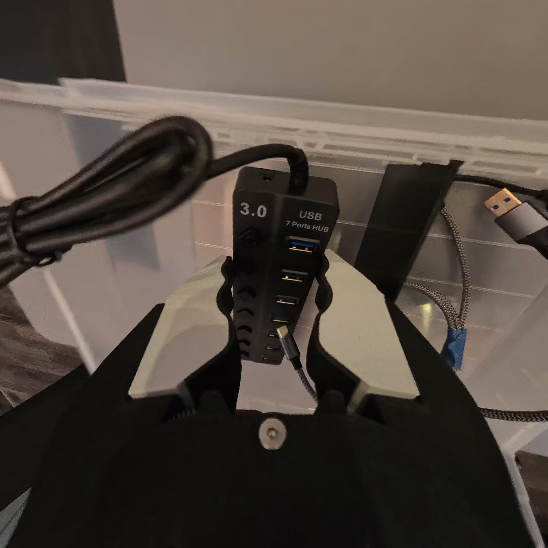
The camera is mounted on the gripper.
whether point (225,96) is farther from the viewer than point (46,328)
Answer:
No
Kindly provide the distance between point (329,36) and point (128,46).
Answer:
11.4 centimetres
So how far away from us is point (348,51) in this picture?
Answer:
12.0 centimetres
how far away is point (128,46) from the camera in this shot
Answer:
13.3 centimetres
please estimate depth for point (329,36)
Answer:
11.8 centimetres
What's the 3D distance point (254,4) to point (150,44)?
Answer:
6.3 centimetres
